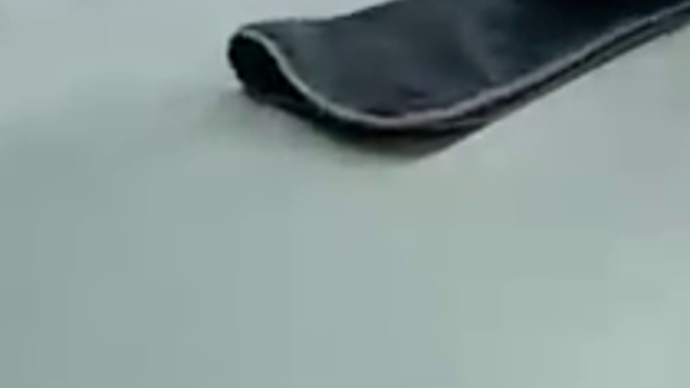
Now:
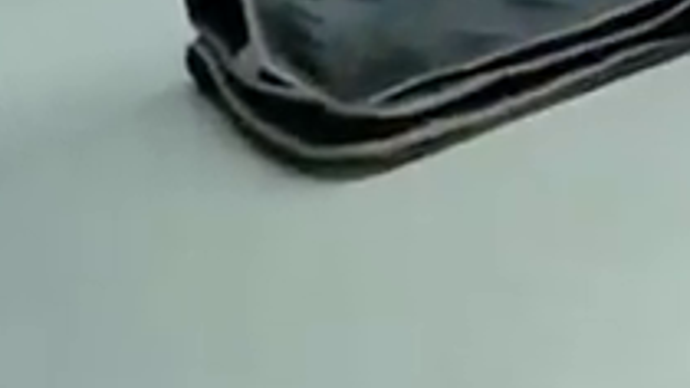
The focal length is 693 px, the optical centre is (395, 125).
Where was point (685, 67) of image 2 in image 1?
[665, 58]
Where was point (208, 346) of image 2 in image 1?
[295, 360]
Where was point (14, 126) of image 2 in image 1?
[14, 163]
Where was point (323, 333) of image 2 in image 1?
[407, 332]
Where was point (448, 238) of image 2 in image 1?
[496, 232]
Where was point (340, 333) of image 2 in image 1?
[422, 330]
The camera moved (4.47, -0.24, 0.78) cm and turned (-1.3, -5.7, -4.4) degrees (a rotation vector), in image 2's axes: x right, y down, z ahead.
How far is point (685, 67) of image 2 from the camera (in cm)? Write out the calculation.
In image 1: (665, 58)
Lens distortion: too large to triangulate
Depth ≈ 41.2 cm
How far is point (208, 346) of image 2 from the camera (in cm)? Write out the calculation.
In image 1: (295, 360)
Lens distortion: too large to triangulate
Depth ≈ 21.3 cm
